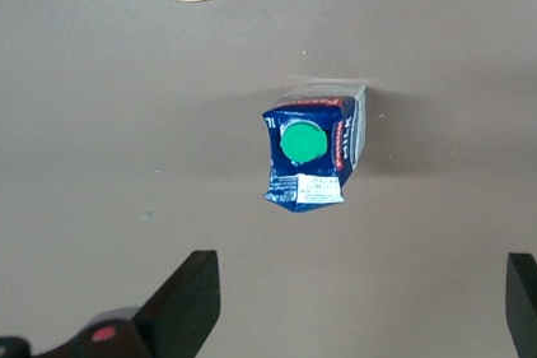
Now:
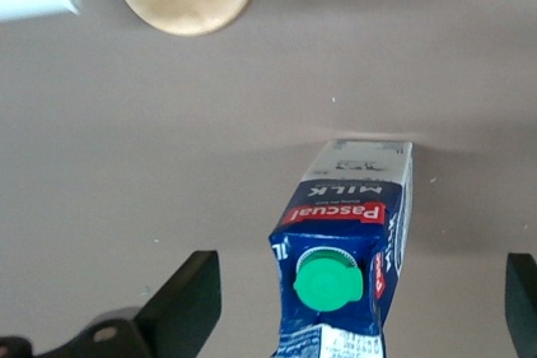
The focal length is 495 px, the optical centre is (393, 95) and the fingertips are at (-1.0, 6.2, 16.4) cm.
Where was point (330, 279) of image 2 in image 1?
[305, 139]
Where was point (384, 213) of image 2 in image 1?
[342, 103]
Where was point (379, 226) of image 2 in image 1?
[338, 108]
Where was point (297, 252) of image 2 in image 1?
[282, 123]
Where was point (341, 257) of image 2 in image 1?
[312, 125]
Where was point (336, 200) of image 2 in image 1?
[308, 98]
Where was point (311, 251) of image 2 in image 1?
[292, 122]
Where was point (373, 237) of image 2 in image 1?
[334, 114]
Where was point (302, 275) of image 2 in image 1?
[285, 136]
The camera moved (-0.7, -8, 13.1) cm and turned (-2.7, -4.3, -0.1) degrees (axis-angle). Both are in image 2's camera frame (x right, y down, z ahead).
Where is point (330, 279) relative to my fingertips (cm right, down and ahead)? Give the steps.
Match in image 1: (305, 139)
Lens distortion: small
With the camera's turn undone = (305, 139) rotated by (2.7, 4.3, 0.1) degrees = (343, 115)
Parallax in y = 115 − 279 = -164 px
Pixels from centre = 115 − 95 = 20 px
Depth = (focal length × move down − pixels from centre × move ahead) / parallax = (495 × (-8) − 20 × 13.1) / (-164) = (-3960 − 262) / (-164) = -4222 / (-164) = 25.7 cm
Right of the camera = (x − centre x) × depth / focal length = (330 − 393) × 25.7 / 495 = -3.3 cm
Down from the camera = (y − centre y) × depth / focal length = (279 − 95) × 25.7 / 495 = 9.6 cm
Offset = (right, down, depth) − fingertips = (-3.3, 9.6, 25.7) − (-1.0, 6.2, 16.4) = (-2.3, 3.4, 9.3) cm
Would the fingertips close on that exact spot? no
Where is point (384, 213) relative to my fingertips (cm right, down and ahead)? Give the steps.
Match in image 1: (342, 103)
Lens distortion: small
With the camera's turn undone = (342, 103) rotated by (2.7, 4.3, 0.1) degrees = (379, 80)
Parallax in y = 80 − 213 = -133 px
Pixels from centre = 80 − 95 = -15 px
Depth = (focal length × move down − pixels from centre × move ahead) / parallax = (495 × (-8) − (-15) × 13.1) / (-133) = (-3960 − (-196.5)) / (-133) = -3763.5 / (-133) = 28.3 cm
Right of the camera = (x − centre x) × depth / focal length = (384 − 393) × 28.3 / 495 = -0.5 cm
Down from the camera = (y − centre y) × depth / focal length = (213 − 95) × 28.3 / 495 = 6.7 cm
Offset = (right, down, depth) − fingertips = (-0.5, 6.7, 28.3) − (-1.0, 6.2, 16.4) = (0.5, 0.5, 11.9) cm
Would the fingertips close on that exact spot? no
